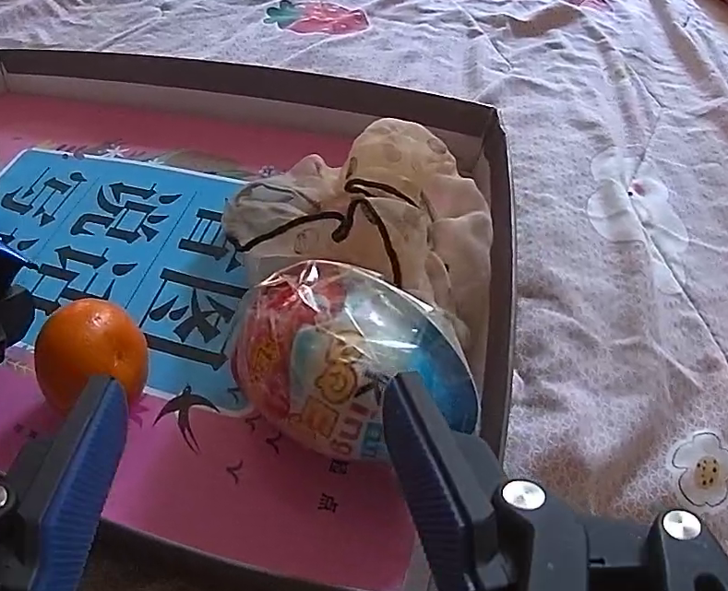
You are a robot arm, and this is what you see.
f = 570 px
Between the spot at (x=287, y=262) and the spot at (x=131, y=16), the lens is nearest to the spot at (x=287, y=262).
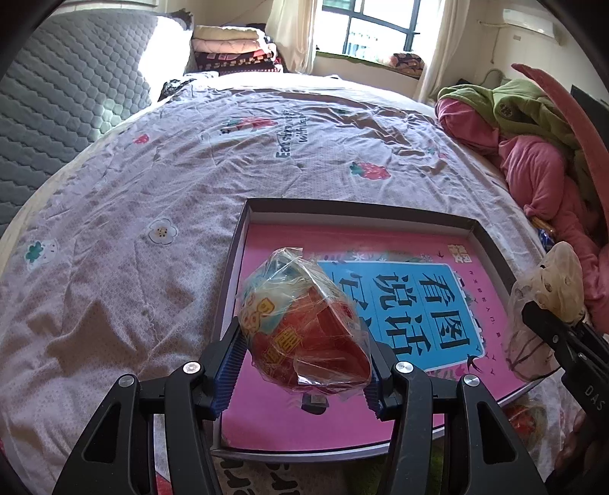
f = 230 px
Between the spot at (x=110, y=226) and the spot at (x=229, y=154), the lens is nearest to the spot at (x=110, y=226).
